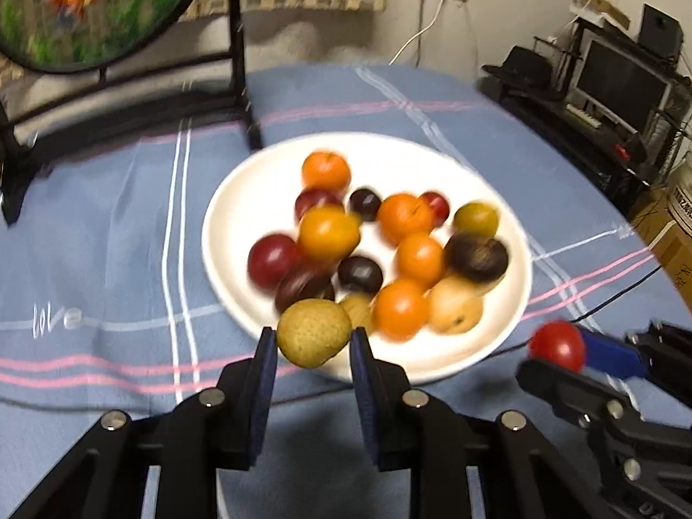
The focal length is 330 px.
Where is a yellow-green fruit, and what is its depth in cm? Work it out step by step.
Location: (313, 333)
Edges: (282, 354), (342, 309)
Size in the image = sqrt((342 - 282)**2 + (354 - 309)**2) = 75 px
Real size ~ 2.6 cm
Distance from the camera = focal length * real size / size in the image = 330 * 2.6 / 75 = 11.4 cm
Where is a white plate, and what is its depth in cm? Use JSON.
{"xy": [518, 281], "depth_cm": 20.7}
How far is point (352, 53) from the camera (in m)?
0.96
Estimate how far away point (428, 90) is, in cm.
47.1
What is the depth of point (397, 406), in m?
0.08
